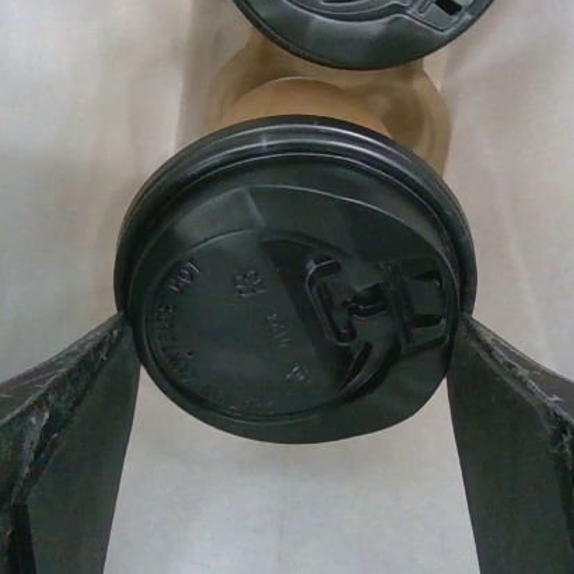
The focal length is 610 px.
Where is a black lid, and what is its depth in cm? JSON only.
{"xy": [297, 283], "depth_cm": 13.2}
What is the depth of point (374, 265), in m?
0.130
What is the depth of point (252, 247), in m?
0.127
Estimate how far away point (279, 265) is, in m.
0.129
